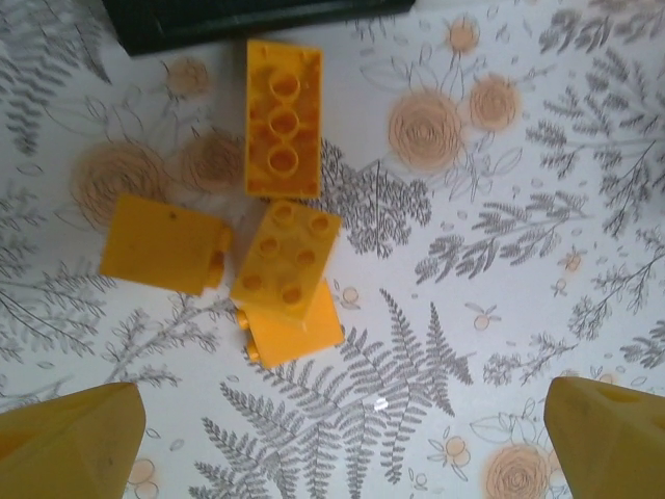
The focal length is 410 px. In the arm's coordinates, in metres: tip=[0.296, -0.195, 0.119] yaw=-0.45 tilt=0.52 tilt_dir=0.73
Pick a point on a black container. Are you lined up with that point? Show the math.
Black container: pixel (239, 16)
Where the gripper would land: (300, 332)
Offset right in the image ≈ -0.024 m
Offset up in the image ≈ 0.126 m
Image right, in the arm's axes = (cos(yaw), sin(yaw)) = (cos(-0.45), sin(-0.45)) = (0.900, -0.435)
Image up, in the arm's axes = (-sin(yaw), cos(yaw)) = (0.435, 0.900)
Move = offset right × image right + offset up × image up = -0.024 × (0.900, -0.435) + 0.126 × (0.435, 0.900) = (0.033, 0.124) m
Target = tip + move = (0.296, -0.195) + (0.033, 0.124) = (0.329, -0.071) m
Distance to move = √(0.033² + 0.124²) = 0.128 m
Lined up (within 0.02 m)? 0.128 ≥ 0.02, so no
